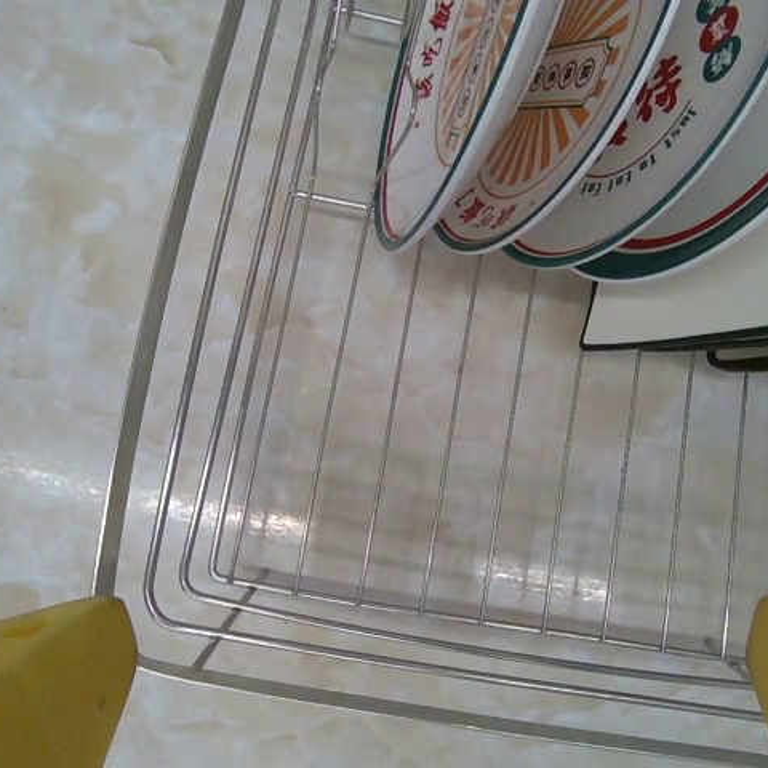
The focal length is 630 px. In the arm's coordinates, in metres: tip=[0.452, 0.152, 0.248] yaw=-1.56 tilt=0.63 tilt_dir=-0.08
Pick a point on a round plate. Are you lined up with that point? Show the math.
Round plate: at (724, 44)
Where the gripper would land if lowered vertically: (409, 541)
Gap right in the image ≈ 0.112 m
Gap up in the image ≈ 0.183 m
Image right, in the arm's axes = (cos(yaw), sin(yaw)) = (cos(-1.56), sin(-1.56)) = (0.011, -1.000)
Image up, in the arm's axes = (-sin(yaw), cos(yaw)) = (1.000, 0.011)
Move = gap right × image right + gap up × image up = 0.112 × (0.011, -1.000) + 0.183 × (1.000, 0.011) = (0.184, -0.110) m
New position = tip + move = (0.452, 0.152) + (0.184, -0.110) = (0.636, 0.042) m
Distance to move = √(0.184² + (-0.110)²) = 0.214 m
Lined up (within 0.02 m)? 0.214 ≥ 0.02, so no
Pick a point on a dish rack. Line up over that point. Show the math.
Dish rack: at (423, 511)
Where the gripper would land if lowered vertically: (409, 541)
Gap right in the image ≈ 0.007 m
Gap up in the image ≈ 0.016 m
Image right, in the arm's axes = (cos(yaw), sin(yaw)) = (cos(-1.56), sin(-1.56)) = (0.011, -1.000)
Image up, in the arm's axes = (-sin(yaw), cos(yaw)) = (1.000, 0.011)
Move = gap right × image right + gap up × image up = 0.007 × (0.011, -1.000) + 0.016 × (1.000, 0.011) = (0.016, -0.007) m
New position = tip + move = (0.452, 0.152) + (0.016, -0.007) = (0.468, 0.145) m
Distance to move = √(0.016² + (-0.007)²) = 0.017 m
Lined up already (within 0.02 m)? 0.017 < 0.02, so yes
